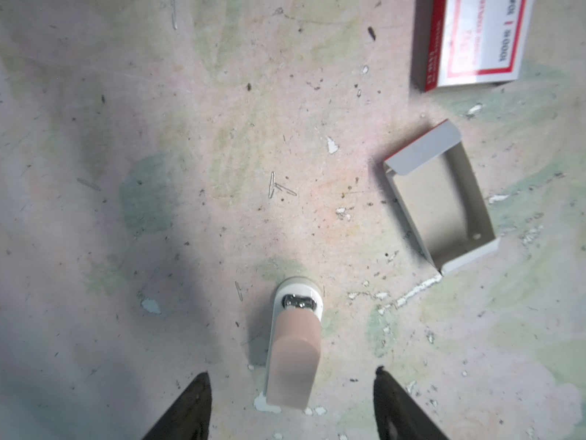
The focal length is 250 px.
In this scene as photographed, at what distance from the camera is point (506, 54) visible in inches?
3.83

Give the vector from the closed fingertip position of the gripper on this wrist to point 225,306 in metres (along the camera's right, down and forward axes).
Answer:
(-0.040, -0.009, 0.056)

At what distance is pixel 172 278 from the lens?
14.3cm

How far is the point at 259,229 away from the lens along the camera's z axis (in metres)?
0.13

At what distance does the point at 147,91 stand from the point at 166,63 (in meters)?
0.01

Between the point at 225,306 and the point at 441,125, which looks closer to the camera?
the point at 441,125

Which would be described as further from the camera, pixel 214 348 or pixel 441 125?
pixel 214 348

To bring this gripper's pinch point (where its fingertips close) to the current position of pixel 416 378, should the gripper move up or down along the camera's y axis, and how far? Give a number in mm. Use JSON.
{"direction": "down", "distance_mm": 38}

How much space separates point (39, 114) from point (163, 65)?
0.221ft

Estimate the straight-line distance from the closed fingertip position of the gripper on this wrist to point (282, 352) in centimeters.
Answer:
1.7

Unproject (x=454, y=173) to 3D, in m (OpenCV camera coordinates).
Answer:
(0.076, -0.020, 0.119)

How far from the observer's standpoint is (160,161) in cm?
12.6

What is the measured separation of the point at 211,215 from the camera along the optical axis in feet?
0.43

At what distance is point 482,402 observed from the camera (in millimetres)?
156

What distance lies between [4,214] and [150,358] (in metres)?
0.11

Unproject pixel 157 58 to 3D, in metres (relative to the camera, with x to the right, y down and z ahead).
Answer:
(-0.060, -0.066, 0.114)

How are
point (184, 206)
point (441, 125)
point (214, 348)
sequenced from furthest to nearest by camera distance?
1. point (214, 348)
2. point (184, 206)
3. point (441, 125)

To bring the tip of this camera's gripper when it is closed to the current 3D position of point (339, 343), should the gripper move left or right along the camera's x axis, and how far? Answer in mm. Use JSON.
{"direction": "right", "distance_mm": 30}

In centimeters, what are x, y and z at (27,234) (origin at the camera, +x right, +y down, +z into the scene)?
(-15.2, 0.8, 14.0)

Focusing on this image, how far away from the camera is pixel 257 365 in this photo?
6.14 inches

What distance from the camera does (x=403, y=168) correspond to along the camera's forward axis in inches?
4.18

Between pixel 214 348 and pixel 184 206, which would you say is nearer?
pixel 184 206

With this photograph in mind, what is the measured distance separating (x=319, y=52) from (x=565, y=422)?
262 mm

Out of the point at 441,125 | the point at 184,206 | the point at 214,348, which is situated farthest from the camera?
the point at 214,348

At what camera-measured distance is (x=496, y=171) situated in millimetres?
120

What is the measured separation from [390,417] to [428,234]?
0.09 m

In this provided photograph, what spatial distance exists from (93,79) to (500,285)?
22.7 centimetres
